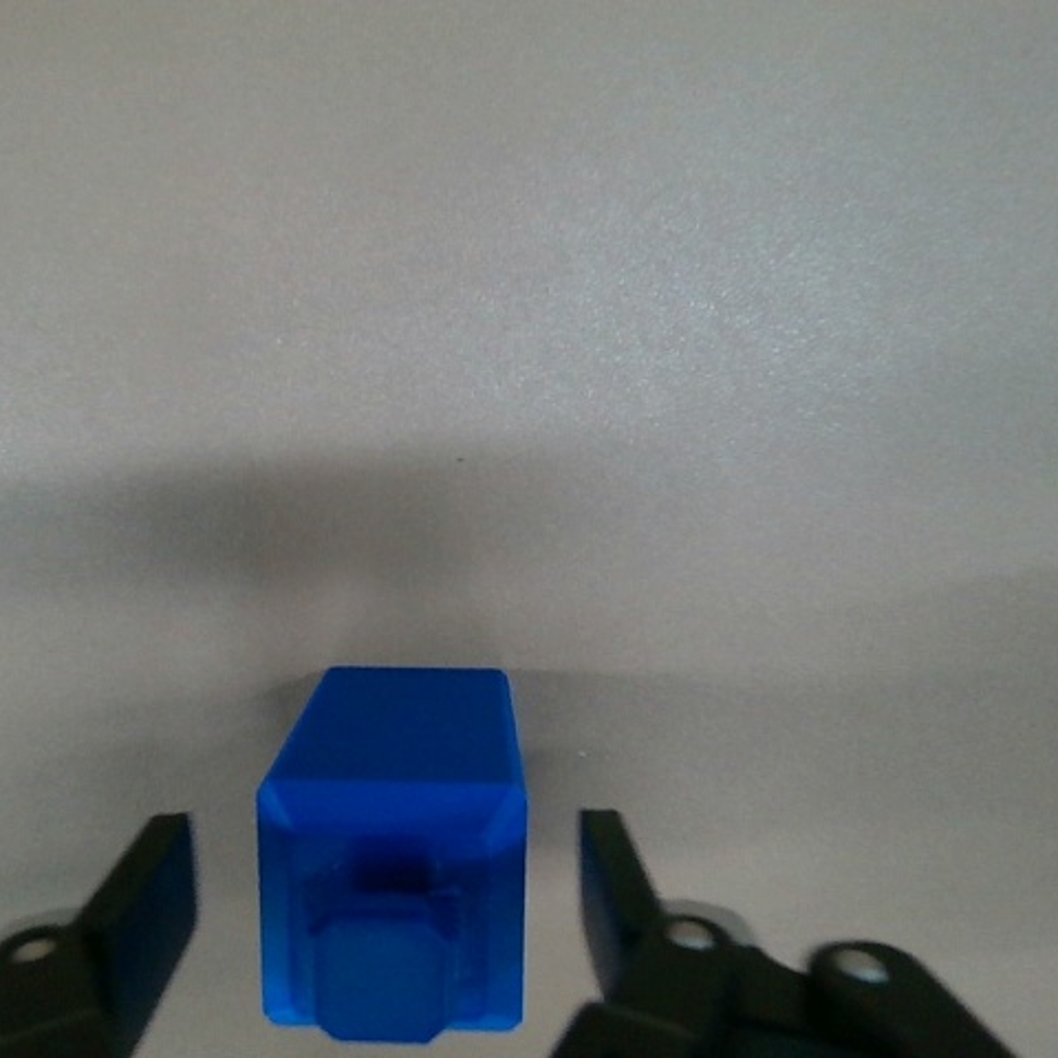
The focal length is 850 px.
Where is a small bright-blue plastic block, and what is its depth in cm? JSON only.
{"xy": [389, 803], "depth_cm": 14.3}
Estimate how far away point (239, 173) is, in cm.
19.3
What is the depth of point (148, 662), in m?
0.210
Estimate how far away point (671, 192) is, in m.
0.191
